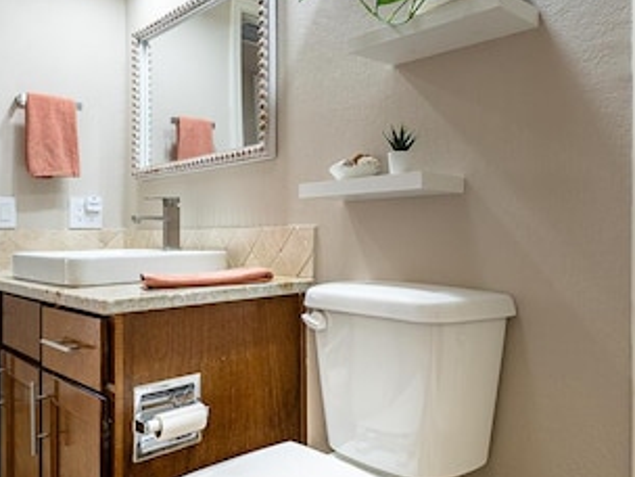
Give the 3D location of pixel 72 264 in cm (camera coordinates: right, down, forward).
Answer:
(-60, 7, 148)

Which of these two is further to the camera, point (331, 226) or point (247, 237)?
point (247, 237)

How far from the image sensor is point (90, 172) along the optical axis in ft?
7.93

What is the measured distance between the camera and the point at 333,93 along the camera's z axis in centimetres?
153

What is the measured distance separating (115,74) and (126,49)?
4.7 inches

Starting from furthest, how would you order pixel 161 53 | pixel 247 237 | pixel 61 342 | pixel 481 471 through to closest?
1. pixel 161 53
2. pixel 247 237
3. pixel 61 342
4. pixel 481 471

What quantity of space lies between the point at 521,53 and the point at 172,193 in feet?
4.91

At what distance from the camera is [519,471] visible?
3.56ft

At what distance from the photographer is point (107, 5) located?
2.47 m

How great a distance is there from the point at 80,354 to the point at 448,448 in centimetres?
82

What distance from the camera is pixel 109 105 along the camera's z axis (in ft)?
8.06

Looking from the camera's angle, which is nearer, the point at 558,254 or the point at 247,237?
the point at 558,254

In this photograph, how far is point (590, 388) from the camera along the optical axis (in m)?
0.97

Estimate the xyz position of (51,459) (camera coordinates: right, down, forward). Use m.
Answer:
(-0.65, 0.55, 1.46)

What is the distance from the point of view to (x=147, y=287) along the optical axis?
1.34 meters

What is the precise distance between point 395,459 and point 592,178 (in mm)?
658

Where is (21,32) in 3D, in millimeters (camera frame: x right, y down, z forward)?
(-1083, -765, 2264)

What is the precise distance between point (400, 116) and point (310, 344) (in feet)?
2.06

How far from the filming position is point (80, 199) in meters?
2.39

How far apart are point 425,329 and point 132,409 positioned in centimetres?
63

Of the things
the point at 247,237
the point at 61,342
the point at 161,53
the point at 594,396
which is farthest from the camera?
the point at 161,53

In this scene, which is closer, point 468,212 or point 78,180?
point 468,212

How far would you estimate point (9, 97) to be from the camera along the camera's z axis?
224 centimetres
